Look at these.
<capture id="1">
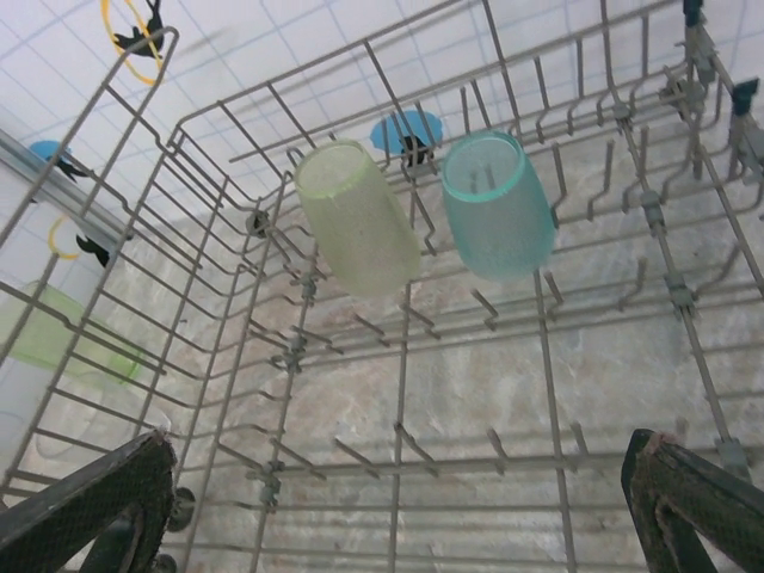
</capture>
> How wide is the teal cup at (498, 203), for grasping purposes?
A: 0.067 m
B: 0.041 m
A
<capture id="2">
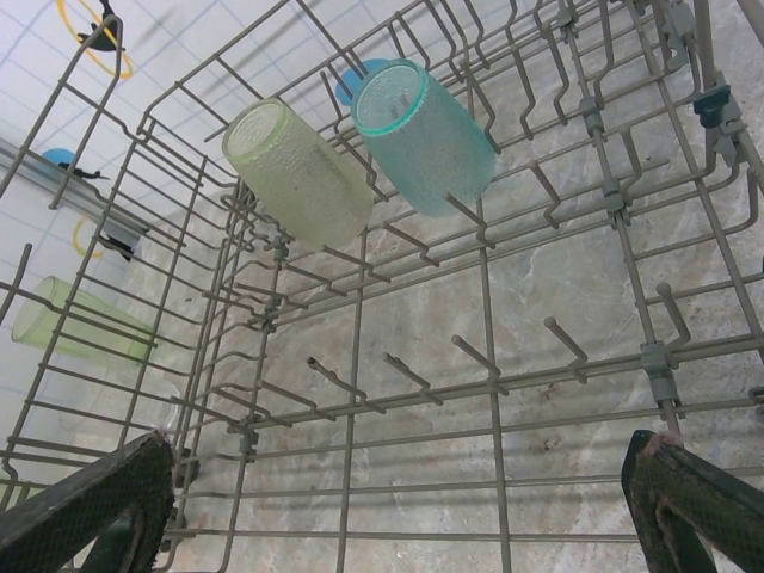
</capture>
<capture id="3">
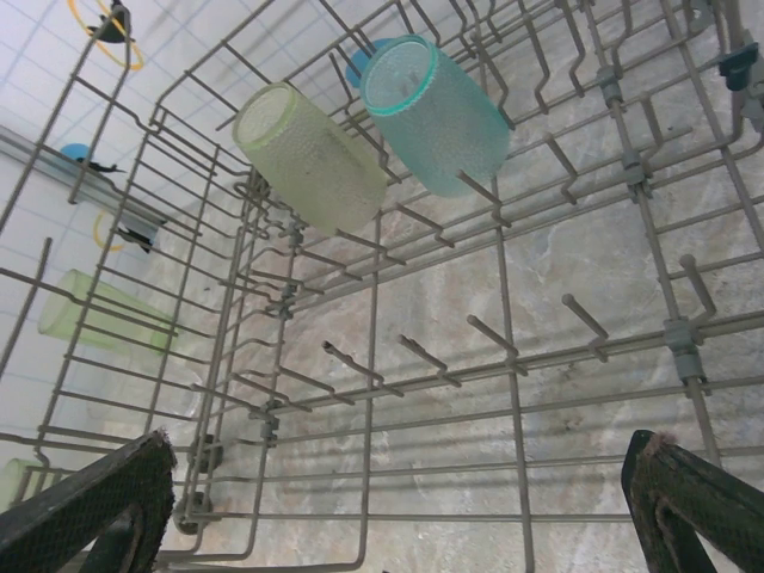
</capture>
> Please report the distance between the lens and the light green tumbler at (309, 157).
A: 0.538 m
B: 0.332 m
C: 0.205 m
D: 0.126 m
B
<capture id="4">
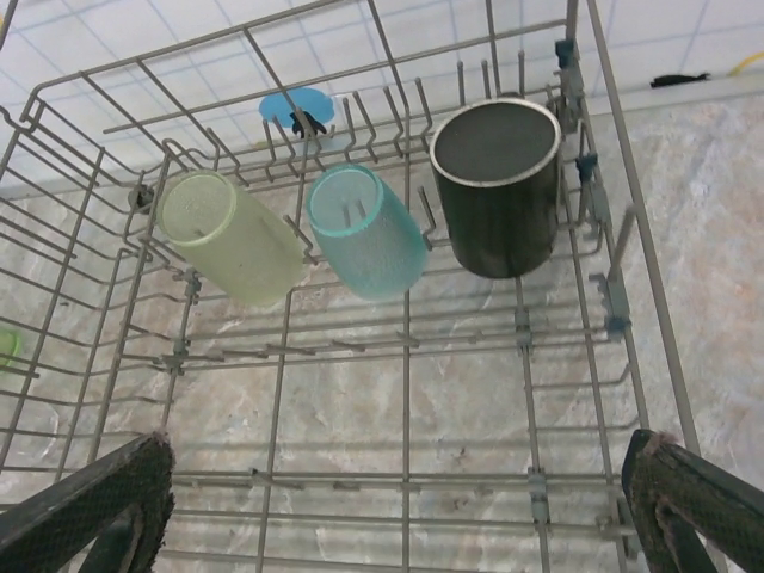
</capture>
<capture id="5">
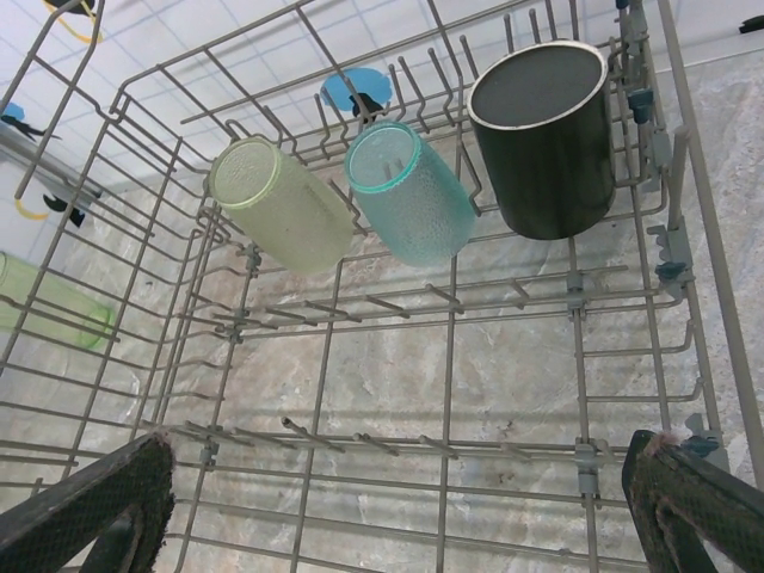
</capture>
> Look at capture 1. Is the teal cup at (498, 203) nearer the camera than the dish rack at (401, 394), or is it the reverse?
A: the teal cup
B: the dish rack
A
